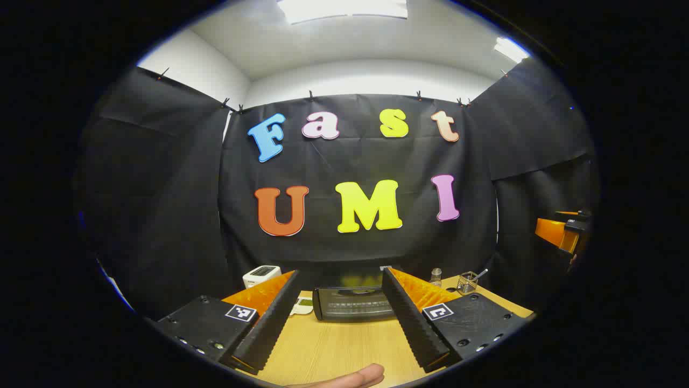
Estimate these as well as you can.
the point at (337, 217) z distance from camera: 0.887 m
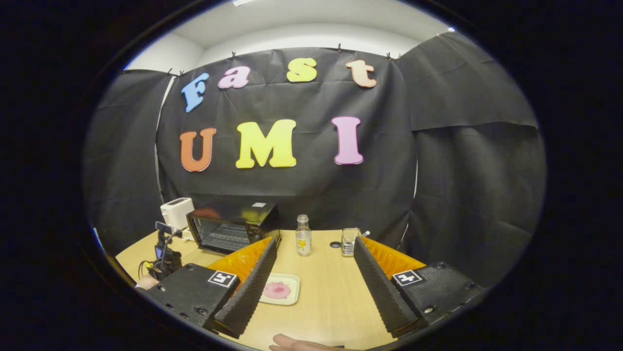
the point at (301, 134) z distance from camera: 0.812 m
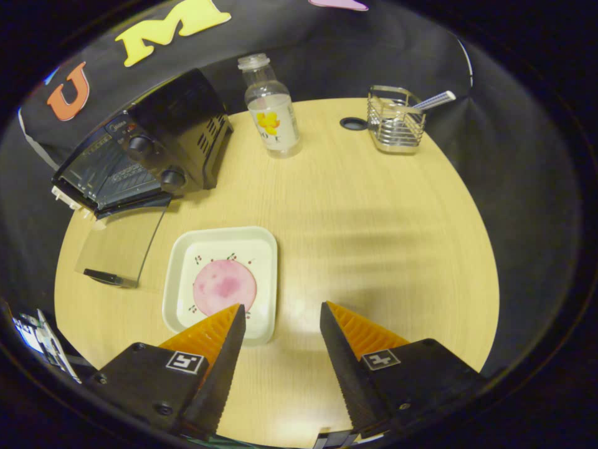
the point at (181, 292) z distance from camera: 0.217 m
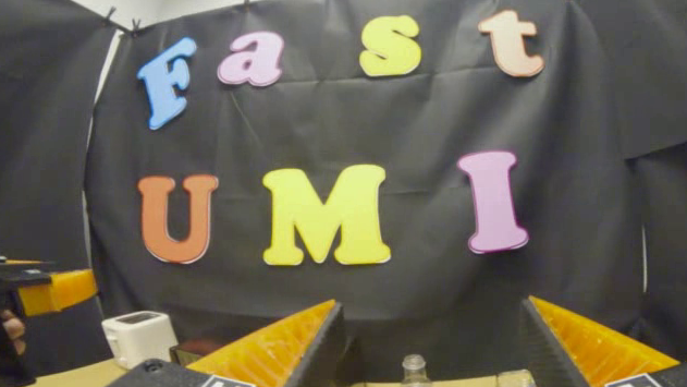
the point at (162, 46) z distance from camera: 1.096 m
